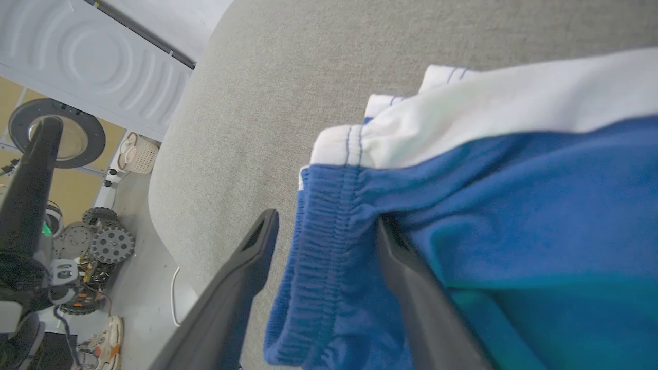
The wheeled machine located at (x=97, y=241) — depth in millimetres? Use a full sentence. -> The photo places the wheeled machine located at (x=97, y=241) at a depth of 1471mm.
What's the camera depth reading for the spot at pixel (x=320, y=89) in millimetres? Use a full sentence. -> From where the picture was taken, the spot at pixel (x=320, y=89) is about 196mm away.
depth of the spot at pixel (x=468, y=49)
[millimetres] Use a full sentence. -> As far as I can tell, the spot at pixel (x=468, y=49) is 133mm from the camera.
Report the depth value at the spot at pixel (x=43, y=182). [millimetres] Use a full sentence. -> The distance between the lens and the spot at pixel (x=43, y=182) is 180mm.
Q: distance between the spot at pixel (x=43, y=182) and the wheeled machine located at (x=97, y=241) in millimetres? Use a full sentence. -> Measured point to point, the spot at pixel (x=43, y=182) and the wheeled machine located at (x=97, y=241) are 1764mm apart.
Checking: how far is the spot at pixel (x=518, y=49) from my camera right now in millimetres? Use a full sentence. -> The distance between the camera and the spot at pixel (x=518, y=49) comes out to 117mm.
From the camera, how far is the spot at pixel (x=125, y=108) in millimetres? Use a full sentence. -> As far as I can tell, the spot at pixel (x=125, y=108) is 1309mm from the camera.
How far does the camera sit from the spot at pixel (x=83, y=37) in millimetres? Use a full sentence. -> From where the picture was taken, the spot at pixel (x=83, y=37) is about 1093mm away.
